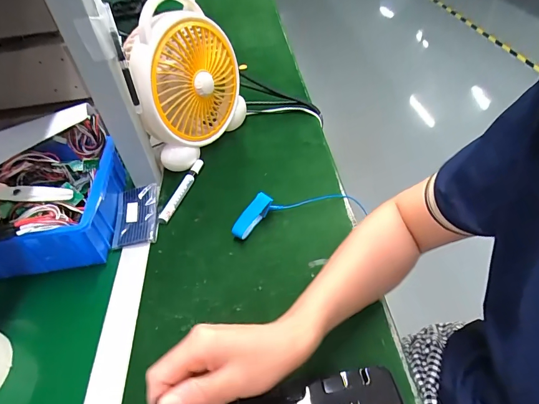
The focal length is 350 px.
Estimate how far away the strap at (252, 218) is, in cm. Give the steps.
Edge pixels: (268, 195), (235, 237)
Physical span parallel to the image plane ≈ 7.7 cm
Span in pixels = sqrt((268 - 235)^2 + (237 - 195)^2) = 53 px
Distance = focal length * physical span / span in pixels = 350 * 7.7 / 53 = 50.8 cm
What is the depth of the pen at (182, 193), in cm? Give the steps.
Edge pixels: (202, 160), (160, 222)
Physical span parallel to the image plane ≈ 12.5 cm
Span in pixels = sqrt((202 - 160)^2 + (222 - 160)^2) = 75 px
Distance = focal length * physical span / span in pixels = 350 * 12.5 / 75 = 58.3 cm
